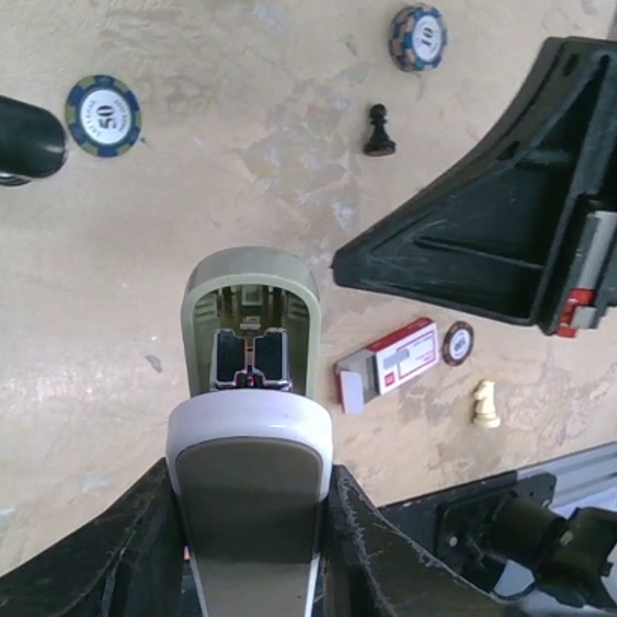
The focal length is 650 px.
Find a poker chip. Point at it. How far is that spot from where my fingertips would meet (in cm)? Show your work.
Where the fingertips would meet: pixel (254, 473), depth ≈ 14.8 cm
Poker chip: pixel (103, 110), depth ≈ 32.7 cm
Ahead = object depth - fingertip depth = 32.7 - 14.8 = 17.9 cm
Right of the fingertips ≈ -8.6 cm
Down from the fingertips ≈ -15.4 cm
Distance = sqrt(ahead^2 + right^2 + down^2) = sqrt(17.9^2 + (-8.6)^2 + (-15.4)^2) = 25.1 cm
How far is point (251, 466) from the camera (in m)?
0.112
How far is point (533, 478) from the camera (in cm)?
70.6
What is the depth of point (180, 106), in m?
0.354
